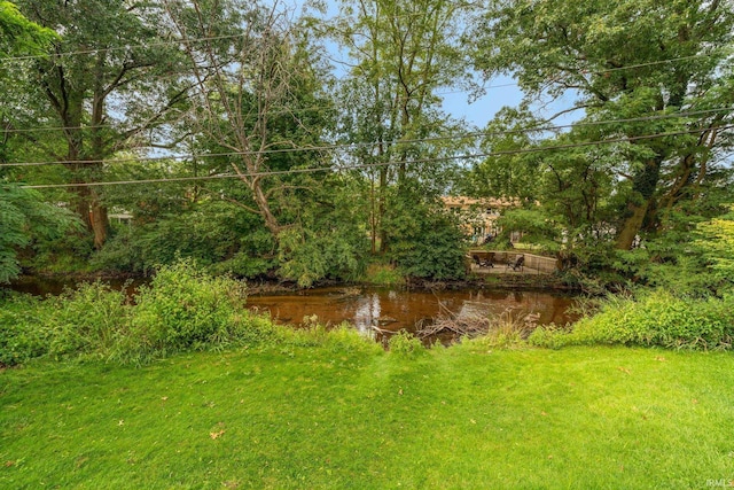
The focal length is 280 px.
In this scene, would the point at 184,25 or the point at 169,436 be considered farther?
the point at 184,25

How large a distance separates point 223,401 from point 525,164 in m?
9.65

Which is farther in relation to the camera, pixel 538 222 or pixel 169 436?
pixel 538 222

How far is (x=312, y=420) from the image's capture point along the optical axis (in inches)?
124

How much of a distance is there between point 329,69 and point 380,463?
12.5 meters

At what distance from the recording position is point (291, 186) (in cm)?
998

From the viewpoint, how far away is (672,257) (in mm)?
8047

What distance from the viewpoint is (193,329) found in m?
4.64

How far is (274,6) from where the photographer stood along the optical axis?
7.91 meters

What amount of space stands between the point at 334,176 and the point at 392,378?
30.9 feet

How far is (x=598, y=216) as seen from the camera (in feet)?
33.1

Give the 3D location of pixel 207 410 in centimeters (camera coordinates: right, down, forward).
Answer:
(-184, 190, 325)

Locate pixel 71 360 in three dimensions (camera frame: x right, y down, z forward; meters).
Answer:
(-4.30, 1.68, 4.11)

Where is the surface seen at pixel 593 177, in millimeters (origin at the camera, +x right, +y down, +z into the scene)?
(7455, -2227, 9289)

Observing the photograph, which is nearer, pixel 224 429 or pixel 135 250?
pixel 224 429

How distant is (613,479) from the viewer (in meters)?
2.40

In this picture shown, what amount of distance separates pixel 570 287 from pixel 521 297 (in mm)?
2180

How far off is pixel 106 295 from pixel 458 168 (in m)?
11.7

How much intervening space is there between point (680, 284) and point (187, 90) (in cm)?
1589

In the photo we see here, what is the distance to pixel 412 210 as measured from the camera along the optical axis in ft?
38.2

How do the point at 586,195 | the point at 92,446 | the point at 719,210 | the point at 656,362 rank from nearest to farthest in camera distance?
the point at 92,446
the point at 656,362
the point at 719,210
the point at 586,195

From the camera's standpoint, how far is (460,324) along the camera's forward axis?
715cm

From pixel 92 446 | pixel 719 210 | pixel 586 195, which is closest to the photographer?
pixel 92 446
